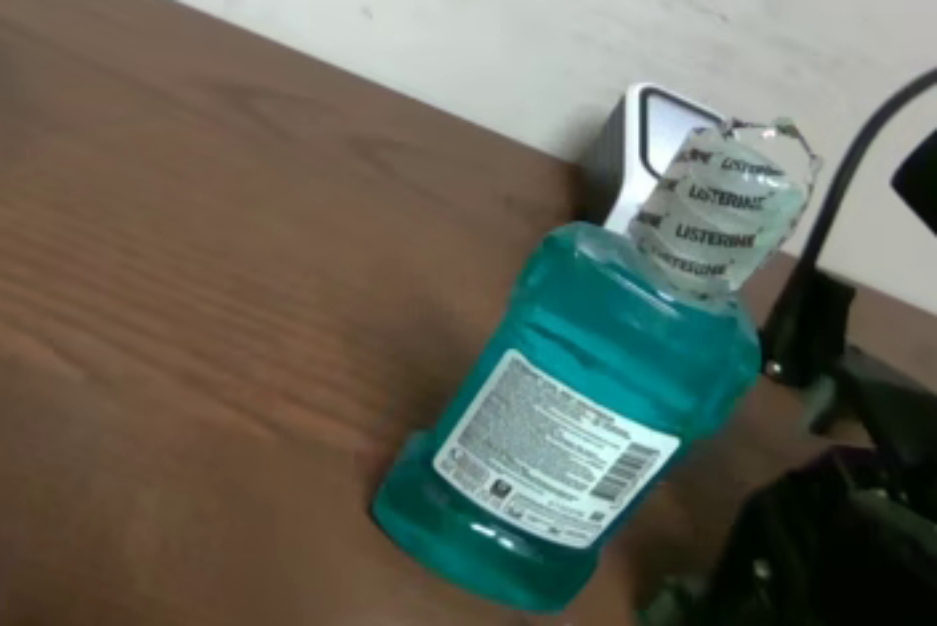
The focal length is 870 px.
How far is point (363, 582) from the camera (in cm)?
28.6
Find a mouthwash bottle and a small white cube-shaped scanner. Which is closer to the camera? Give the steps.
Mouthwash bottle: pixel (616, 368), depth ≈ 24.3 cm
Small white cube-shaped scanner: pixel (656, 115), depth ≈ 54.7 cm
Compare the depths: 24.3 < 54.7
Closer to the camera: mouthwash bottle
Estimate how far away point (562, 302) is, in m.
0.244
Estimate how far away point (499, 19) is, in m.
0.595
